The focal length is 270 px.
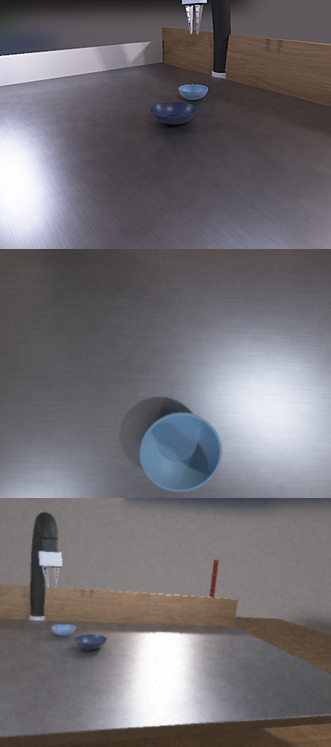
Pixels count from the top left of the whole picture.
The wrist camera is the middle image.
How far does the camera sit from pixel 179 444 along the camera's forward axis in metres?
0.384

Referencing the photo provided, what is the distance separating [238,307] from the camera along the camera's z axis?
365 millimetres

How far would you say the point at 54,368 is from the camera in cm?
35.3

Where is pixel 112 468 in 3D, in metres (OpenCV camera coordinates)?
(-0.076, 0.135, 0.384)

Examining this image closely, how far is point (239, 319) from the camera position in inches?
14.48

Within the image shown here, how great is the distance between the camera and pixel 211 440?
370 millimetres

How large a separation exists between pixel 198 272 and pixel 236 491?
1.036 ft

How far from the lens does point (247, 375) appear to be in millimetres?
382

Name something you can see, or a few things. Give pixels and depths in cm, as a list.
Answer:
- bowl [180,452]: 38.6 cm

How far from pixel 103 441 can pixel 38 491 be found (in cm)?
11.8

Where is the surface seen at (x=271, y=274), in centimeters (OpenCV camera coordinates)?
(13.9, -13.1, 36.2)

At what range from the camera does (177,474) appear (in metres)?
0.379

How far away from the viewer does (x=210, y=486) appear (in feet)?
1.324
